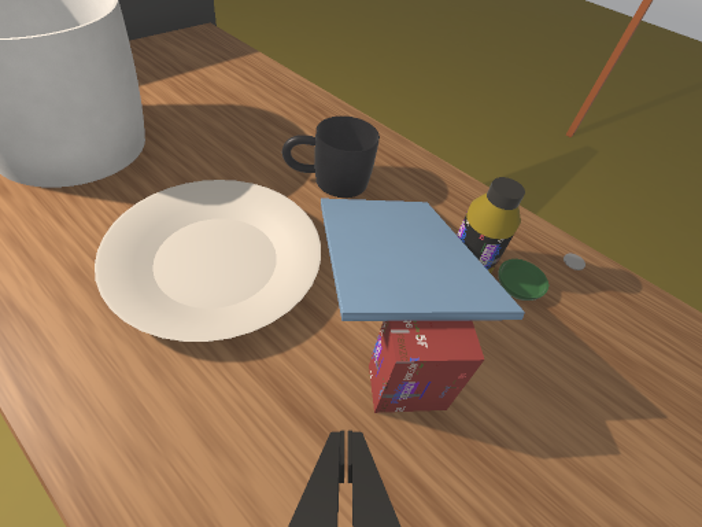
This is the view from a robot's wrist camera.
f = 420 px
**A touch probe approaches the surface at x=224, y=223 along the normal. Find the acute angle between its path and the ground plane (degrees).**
87

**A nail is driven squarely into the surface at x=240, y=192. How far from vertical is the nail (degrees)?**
24

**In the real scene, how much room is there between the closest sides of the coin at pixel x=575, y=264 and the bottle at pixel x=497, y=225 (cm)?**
8.5

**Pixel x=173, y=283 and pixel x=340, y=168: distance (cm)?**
20.7

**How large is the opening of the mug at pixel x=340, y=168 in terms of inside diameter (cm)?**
6.8

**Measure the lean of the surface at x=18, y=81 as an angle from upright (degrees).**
1

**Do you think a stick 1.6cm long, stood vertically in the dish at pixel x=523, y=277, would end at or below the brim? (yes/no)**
No.

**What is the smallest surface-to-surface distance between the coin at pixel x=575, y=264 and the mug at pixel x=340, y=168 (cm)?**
23.7

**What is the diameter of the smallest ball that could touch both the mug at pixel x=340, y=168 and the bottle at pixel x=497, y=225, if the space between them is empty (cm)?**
12.2

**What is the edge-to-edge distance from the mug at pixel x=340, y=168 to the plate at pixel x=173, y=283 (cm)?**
4.4

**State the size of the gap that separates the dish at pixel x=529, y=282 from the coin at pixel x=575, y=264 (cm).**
4.8

